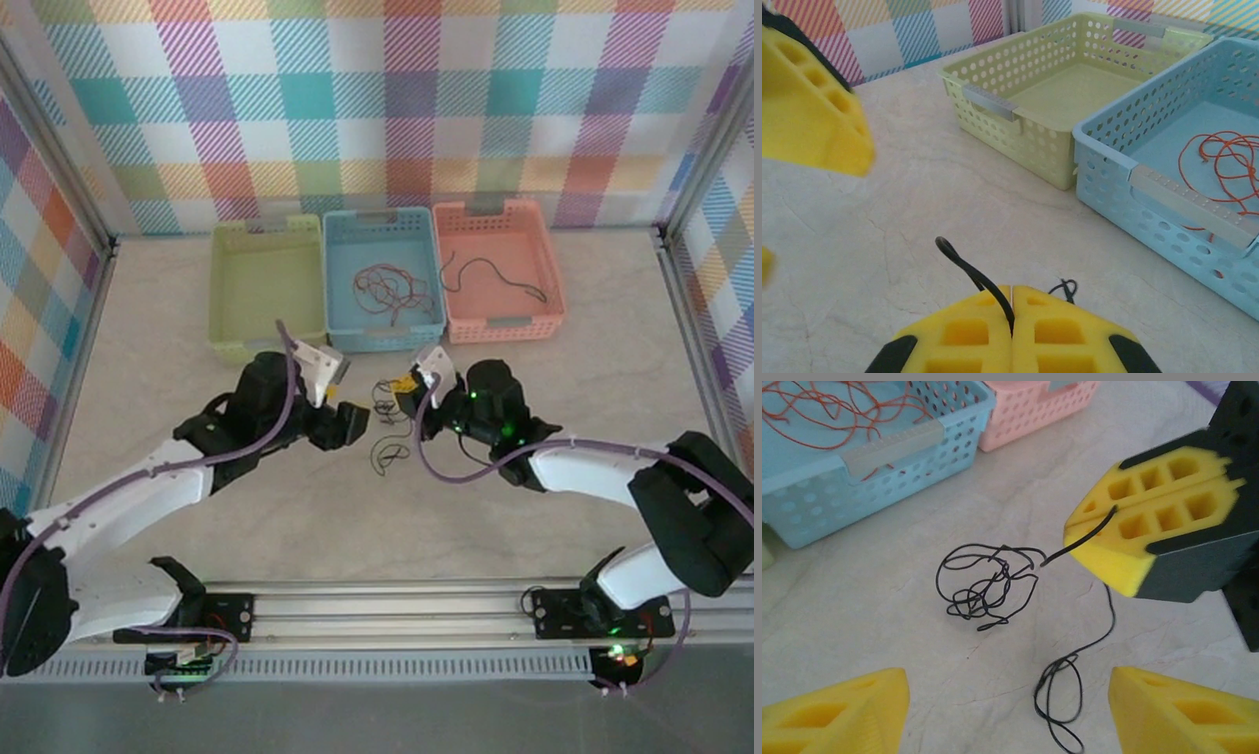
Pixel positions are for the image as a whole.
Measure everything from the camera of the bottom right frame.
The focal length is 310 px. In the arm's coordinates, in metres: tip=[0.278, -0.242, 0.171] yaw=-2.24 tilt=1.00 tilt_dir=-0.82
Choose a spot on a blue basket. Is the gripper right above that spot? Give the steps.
Blue basket: pixel (877, 498)
Going straight down, the gripper lands at: (962, 721)
Offset right in the picture ≈ -0.088 m
Offset up in the picture ≈ 0.170 m
Picture right, in the arm's axes = (cos(yaw), sin(yaw)) = (cos(-2.24), sin(-2.24)) = (-0.620, -0.784)
Picture up, in the arm's axes = (-sin(yaw), cos(yaw)) = (0.784, -0.620)
Move = offset right × picture right + offset up × picture up = -0.088 × (-0.620, -0.784) + 0.170 × (0.784, -0.620) = (0.188, -0.036) m
New position = tip + move = (0.278, -0.242) + (0.188, -0.036) = (0.466, -0.278) m
Distance to move = √(0.188² + (-0.036)²) = 0.191 m
Lined up (within 0.02 m)? 0.191 ≥ 0.02, so no
